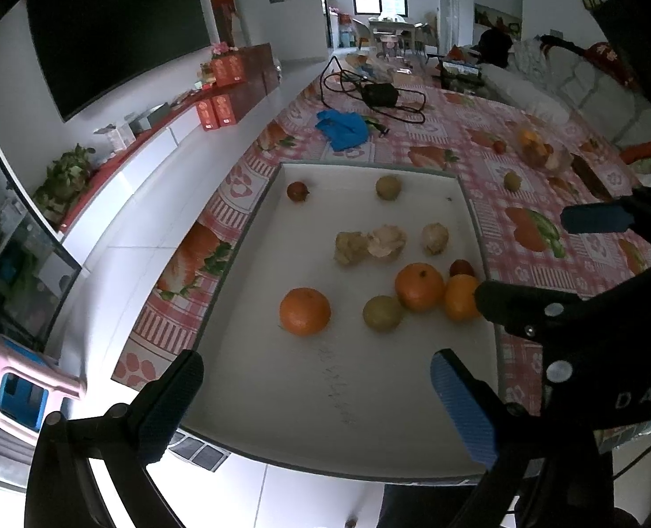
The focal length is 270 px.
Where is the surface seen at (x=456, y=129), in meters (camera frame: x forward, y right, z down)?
(0.423, 0.248, -0.254)

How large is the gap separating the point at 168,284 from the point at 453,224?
11.20 inches

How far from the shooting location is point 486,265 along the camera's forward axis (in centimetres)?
19.5

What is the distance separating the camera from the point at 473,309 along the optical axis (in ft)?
0.585

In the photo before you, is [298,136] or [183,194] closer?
[298,136]

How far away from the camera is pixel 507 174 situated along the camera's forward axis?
0.301 meters

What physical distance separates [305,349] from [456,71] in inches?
46.30

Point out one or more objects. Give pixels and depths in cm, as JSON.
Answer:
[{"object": "white tray", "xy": [345, 392], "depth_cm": 17.1}]

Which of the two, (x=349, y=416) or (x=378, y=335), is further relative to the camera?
(x=378, y=335)

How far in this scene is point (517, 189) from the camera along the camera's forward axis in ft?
0.971

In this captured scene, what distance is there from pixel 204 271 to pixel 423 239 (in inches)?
8.12

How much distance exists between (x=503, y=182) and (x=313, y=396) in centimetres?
36.8

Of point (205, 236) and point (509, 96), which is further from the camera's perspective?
point (509, 96)

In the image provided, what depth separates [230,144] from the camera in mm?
1637

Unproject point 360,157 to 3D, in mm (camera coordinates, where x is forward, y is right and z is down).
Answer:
(362, 50, -151)

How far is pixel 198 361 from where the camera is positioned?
9.4cm

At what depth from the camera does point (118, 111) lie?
119.9cm

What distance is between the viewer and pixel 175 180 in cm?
140.0
